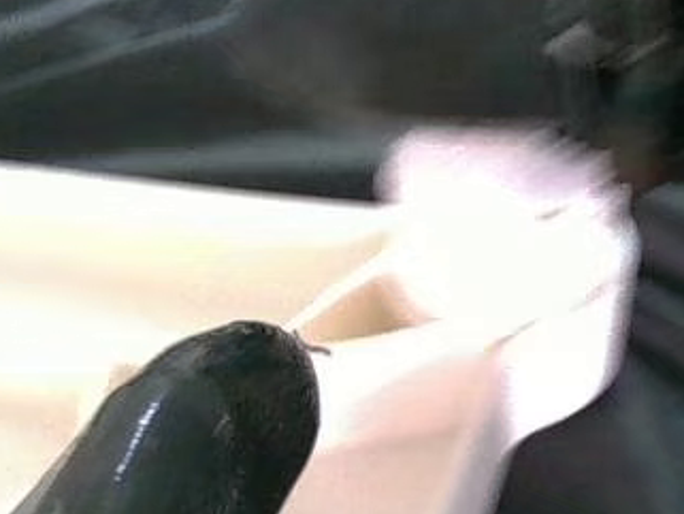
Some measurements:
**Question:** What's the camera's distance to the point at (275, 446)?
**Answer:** 88 millimeters

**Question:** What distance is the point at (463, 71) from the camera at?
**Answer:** 116 millimeters

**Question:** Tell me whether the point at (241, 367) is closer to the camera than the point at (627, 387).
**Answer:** yes

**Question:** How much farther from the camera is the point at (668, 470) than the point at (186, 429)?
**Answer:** 118 millimeters

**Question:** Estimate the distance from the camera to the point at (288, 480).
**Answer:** 93 millimeters

